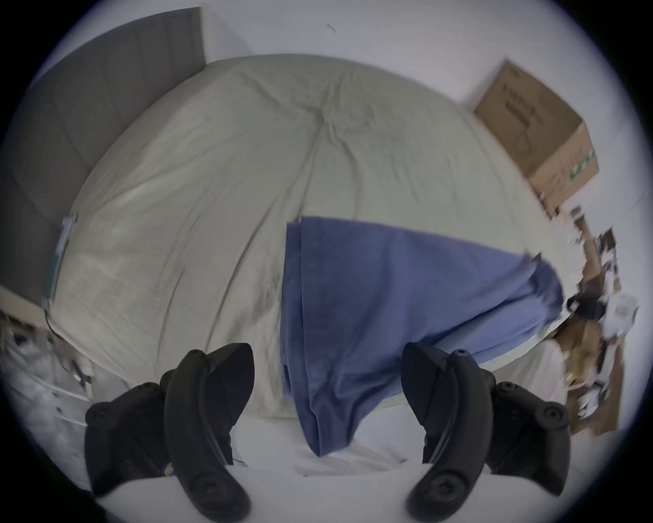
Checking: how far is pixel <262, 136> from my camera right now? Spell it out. twenty-four centimetres
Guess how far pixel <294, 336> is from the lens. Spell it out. sixteen centimetres
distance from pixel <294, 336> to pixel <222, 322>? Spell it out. seven centimetres
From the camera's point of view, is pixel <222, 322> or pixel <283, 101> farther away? pixel <283, 101>
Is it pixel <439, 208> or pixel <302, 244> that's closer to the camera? pixel <302, 244>
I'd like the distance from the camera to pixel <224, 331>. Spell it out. fifteen centimetres
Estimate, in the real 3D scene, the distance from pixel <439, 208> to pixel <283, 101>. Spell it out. thirty-six centimetres
